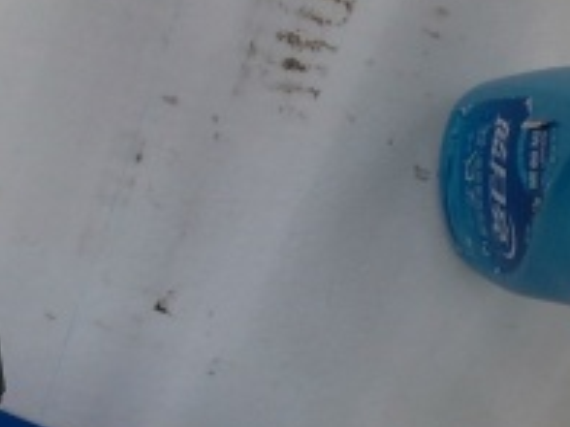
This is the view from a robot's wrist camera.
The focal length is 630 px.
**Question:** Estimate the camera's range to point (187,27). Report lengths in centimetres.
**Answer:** 30.1

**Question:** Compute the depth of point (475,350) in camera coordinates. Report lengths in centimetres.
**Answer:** 32.3

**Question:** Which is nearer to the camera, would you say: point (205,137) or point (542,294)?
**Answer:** point (542,294)

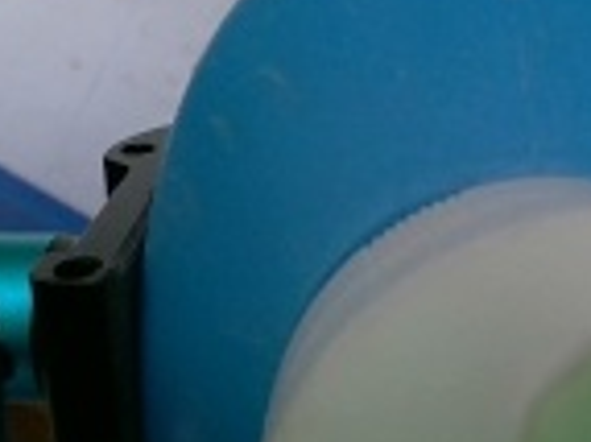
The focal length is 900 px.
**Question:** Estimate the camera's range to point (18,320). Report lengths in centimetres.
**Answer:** 9.3

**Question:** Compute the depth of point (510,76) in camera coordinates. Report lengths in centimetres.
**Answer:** 8.2

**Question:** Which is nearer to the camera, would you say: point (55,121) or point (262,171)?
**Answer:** point (262,171)

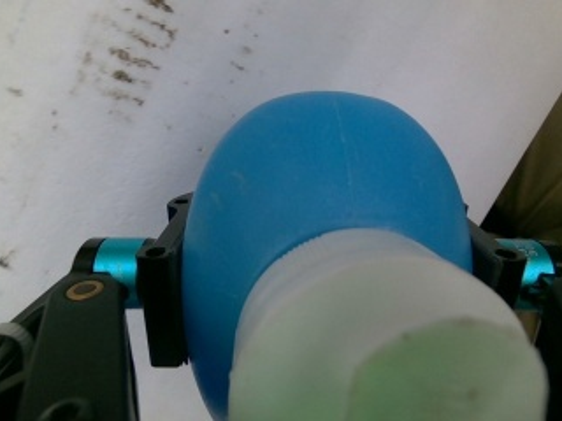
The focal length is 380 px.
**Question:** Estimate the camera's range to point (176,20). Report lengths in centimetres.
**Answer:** 21.2

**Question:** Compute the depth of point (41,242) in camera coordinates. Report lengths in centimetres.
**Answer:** 23.0

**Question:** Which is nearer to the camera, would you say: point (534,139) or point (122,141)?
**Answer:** point (122,141)

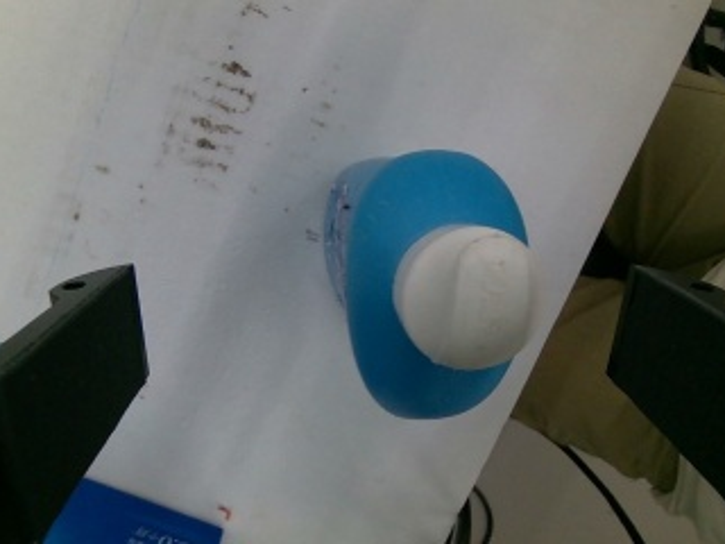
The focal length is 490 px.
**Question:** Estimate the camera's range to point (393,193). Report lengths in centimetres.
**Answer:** 13.0

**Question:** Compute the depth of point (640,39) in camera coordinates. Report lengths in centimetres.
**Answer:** 30.0

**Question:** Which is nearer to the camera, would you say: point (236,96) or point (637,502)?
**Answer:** point (236,96)

